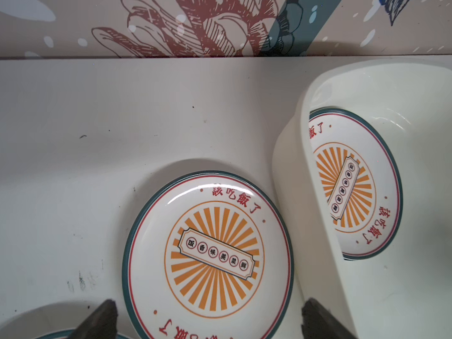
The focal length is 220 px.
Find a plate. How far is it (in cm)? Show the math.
Pixel: (209, 256)
Edge pixels: (122, 271), (292, 271)
Size in the image = 292 − 122 = 170 px
Actual size ≈ 18.1 cm
Distance from the camera = focal length × actual size / size in the image = 220 × 18.1 / 170 = 23.4 cm
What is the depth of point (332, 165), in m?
0.282
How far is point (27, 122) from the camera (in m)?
0.208
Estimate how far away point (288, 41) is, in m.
0.315
